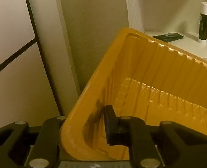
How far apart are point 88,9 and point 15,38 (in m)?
0.175

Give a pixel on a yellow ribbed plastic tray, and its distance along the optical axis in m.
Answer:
(163, 65), 0.227 m

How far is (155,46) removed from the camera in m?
0.216

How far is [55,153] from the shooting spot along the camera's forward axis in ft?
0.212

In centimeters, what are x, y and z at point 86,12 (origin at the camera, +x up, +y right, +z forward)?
(16.3, -3.8, 35.9)

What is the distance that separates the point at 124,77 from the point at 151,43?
64mm

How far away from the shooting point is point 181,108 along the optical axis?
0.235m

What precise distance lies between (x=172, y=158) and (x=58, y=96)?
46.1cm

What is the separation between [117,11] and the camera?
33.9cm

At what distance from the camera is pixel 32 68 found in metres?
0.383

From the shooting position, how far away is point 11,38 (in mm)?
306

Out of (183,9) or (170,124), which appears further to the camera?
(183,9)

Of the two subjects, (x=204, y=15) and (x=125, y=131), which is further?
(x=204, y=15)

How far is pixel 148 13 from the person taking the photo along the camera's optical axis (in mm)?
304

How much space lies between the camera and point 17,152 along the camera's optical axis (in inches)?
2.63

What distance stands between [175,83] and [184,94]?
1.02 inches

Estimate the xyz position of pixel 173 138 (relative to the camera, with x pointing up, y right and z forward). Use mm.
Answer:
(-27, 33, 73)

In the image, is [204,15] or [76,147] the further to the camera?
[204,15]
